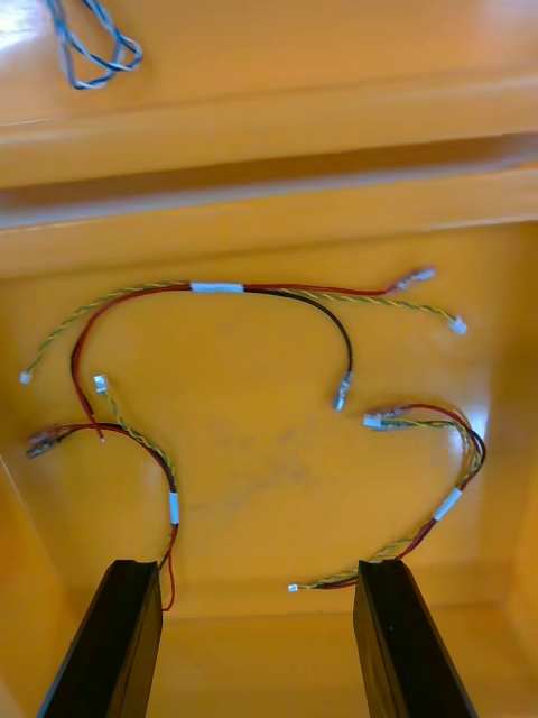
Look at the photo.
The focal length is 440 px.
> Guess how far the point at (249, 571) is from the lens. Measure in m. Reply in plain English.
Estimated at 0.287 meters.
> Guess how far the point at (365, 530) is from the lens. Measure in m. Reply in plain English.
Estimated at 0.269 meters.
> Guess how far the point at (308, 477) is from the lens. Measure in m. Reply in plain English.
Estimated at 0.250 meters.
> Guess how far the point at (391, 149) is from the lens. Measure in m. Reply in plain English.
Estimated at 0.122 meters.
